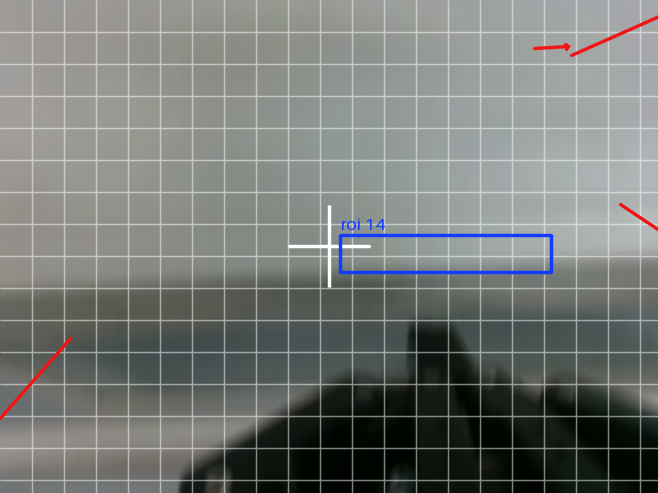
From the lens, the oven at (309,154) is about 22 cm away.
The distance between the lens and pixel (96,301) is 21 cm.
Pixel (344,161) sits 22 cm from the camera.
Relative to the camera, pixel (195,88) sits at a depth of 23 cm.
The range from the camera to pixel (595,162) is 22 cm.
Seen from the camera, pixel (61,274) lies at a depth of 21 cm.
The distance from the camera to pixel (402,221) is 21 cm.
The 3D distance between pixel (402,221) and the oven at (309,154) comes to 4 cm.
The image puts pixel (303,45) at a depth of 24 cm.
